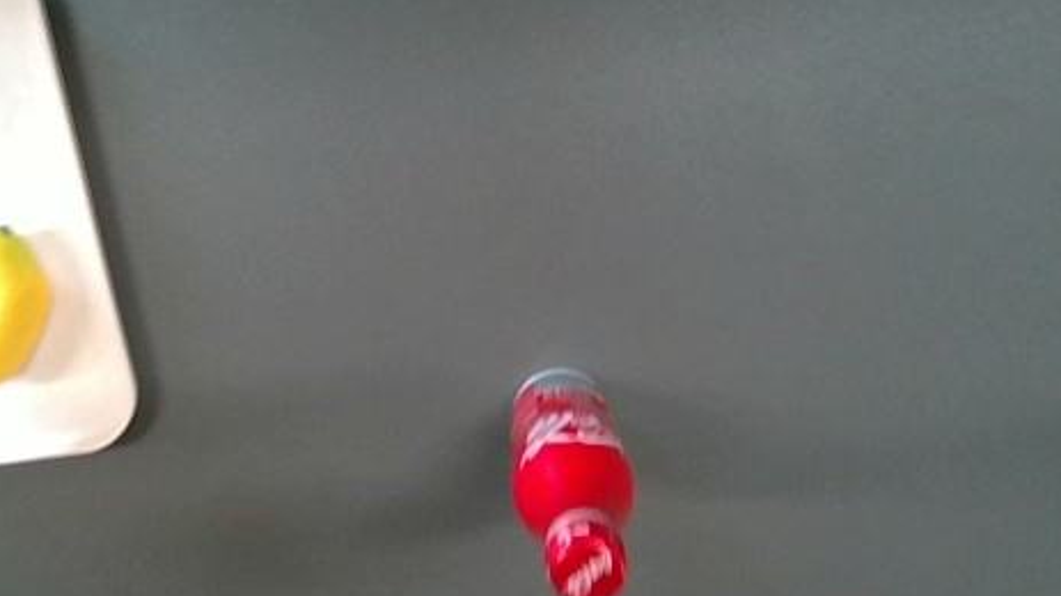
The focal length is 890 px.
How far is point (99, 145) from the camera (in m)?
0.445
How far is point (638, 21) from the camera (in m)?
0.422
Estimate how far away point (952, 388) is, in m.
0.457
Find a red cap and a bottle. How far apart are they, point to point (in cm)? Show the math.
Red cap: pixel (583, 539), depth: about 30.2 cm
Bottle: pixel (574, 482), depth: about 32.9 cm
Difference in the image plane: about 1.6 cm
Depth difference = 32.9 - 30.2 = 2.7 cm
Total distance = sqrt(difference in the image plane^2 + depth difference^2) = sqrt(1.6^2 + 2.7^2) = 3.1 cm
